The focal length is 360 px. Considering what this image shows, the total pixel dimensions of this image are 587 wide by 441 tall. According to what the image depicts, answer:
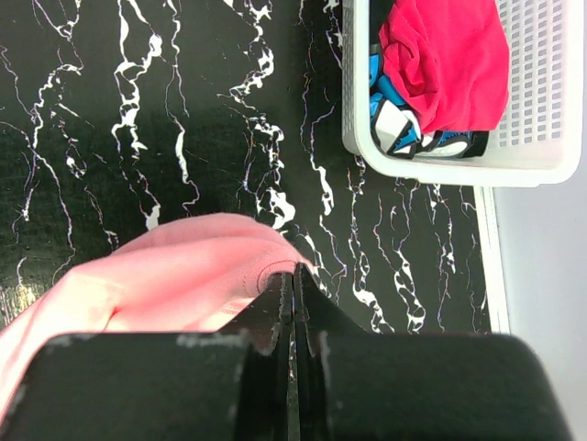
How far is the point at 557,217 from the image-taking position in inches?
17.44

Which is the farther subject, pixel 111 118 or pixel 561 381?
pixel 561 381

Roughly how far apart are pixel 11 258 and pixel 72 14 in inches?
8.47

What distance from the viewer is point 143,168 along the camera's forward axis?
0.329 metres

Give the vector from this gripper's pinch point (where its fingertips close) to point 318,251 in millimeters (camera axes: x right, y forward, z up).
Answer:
(25, 239, -9)

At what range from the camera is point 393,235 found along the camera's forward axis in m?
0.420

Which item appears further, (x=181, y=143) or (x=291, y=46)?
(x=291, y=46)

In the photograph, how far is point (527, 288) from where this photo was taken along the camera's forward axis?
49.4cm

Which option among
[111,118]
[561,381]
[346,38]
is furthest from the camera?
[561,381]

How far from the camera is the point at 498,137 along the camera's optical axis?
0.431 meters

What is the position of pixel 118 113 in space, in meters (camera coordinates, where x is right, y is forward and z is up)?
(-0.161, 0.321, 0.100)

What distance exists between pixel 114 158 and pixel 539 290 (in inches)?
21.16

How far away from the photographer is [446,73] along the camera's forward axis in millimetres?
355

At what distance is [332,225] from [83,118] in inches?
10.14

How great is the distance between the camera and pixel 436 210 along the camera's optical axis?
43.9 centimetres

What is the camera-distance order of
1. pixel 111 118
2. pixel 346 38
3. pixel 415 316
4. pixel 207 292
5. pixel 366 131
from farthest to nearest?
pixel 415 316 → pixel 346 38 → pixel 111 118 → pixel 366 131 → pixel 207 292

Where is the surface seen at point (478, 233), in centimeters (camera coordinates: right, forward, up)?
(23.5, 46.3, -1.2)

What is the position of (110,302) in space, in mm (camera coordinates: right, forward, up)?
(-102, 195, -43)

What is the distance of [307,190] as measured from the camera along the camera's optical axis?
1.256 feet

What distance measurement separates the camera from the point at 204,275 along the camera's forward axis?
189 mm

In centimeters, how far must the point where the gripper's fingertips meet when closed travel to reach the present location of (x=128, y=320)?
10.3

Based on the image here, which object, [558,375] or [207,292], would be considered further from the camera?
[558,375]

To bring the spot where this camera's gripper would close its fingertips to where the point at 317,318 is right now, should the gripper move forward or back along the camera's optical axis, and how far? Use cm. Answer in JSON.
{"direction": "back", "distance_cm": 6.1}

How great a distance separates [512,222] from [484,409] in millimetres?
551

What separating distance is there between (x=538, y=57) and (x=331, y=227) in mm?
298

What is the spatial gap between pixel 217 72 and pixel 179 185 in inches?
4.61

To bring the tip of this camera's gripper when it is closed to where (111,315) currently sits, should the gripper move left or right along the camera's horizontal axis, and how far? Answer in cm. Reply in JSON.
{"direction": "left", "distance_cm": 10.0}
